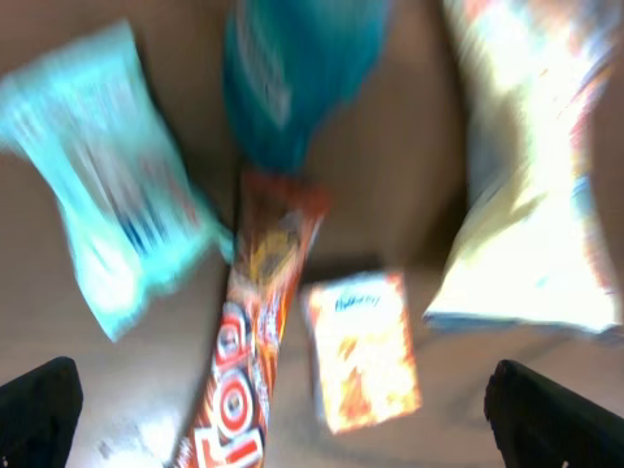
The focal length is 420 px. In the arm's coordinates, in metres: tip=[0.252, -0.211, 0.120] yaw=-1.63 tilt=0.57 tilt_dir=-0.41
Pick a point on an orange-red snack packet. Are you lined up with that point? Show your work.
Orange-red snack packet: pixel (354, 306)
Going straight down, the gripper lands at: (229, 320)
Gap right in the image ≈ 0.063 m
Gap up in the image ≈ 0.007 m
Image right, in the arm's axes = (cos(yaw), sin(yaw)) = (cos(-1.63), sin(-1.63)) = (-0.059, -0.998)
Image up, in the arm's axes = (-sin(yaw), cos(yaw)) = (0.998, -0.059)
Move = gap right × image right + gap up × image up = 0.063 × (-0.059, -0.998) + 0.007 × (0.998, -0.059) = (0.003, -0.063) m
Goal = tip + move = (0.252, -0.211) + (0.003, -0.063) = (0.255, -0.274) m
Length of the move = √(0.003² + (-0.063)²) = 0.063 m
Lined up (within 0.02 m)? 0.063 ≥ 0.02, so no
